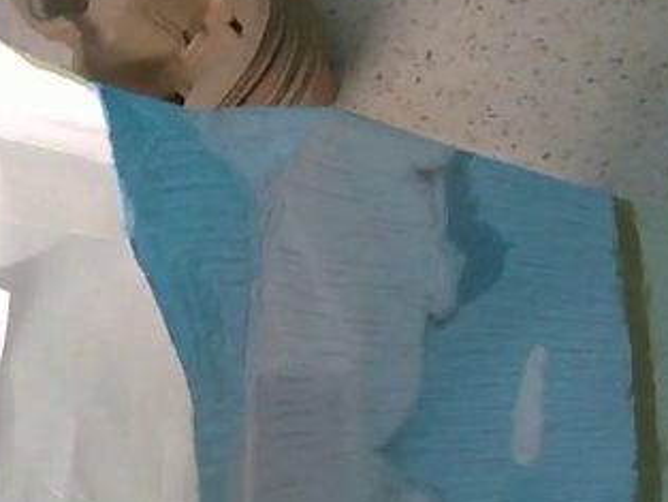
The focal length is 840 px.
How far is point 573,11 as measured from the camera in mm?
369

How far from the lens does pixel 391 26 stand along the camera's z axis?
42.1 cm

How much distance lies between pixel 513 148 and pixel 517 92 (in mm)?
24

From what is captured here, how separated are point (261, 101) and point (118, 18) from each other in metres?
0.10

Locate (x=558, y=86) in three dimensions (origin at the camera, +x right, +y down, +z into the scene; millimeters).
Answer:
(91, -67, 366)

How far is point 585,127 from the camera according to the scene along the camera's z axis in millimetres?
355

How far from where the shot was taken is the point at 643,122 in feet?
1.12

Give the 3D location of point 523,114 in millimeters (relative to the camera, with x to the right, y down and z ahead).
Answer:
(79, -57, 372)

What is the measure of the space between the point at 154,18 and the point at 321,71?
9.0cm

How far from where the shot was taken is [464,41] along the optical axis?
0.40 m

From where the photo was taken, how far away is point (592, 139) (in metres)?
0.35

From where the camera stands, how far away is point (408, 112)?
40.6cm

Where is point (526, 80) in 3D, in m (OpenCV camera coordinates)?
(0.080, -0.072, 0.374)

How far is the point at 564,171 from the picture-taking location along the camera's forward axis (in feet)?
1.17

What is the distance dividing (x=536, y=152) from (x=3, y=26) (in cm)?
46.5

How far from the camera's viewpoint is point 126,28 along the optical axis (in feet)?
1.34
